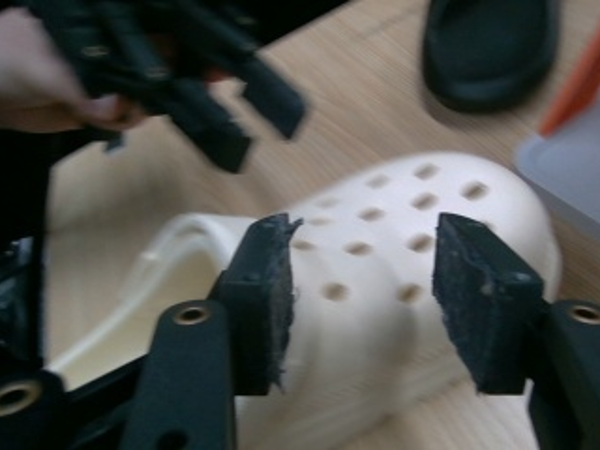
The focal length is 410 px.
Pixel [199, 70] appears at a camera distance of 22.1 cm.
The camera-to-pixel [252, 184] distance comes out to 30.2 cm.
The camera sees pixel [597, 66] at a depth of 20.8 cm.
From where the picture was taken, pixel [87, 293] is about 29.1 cm away.
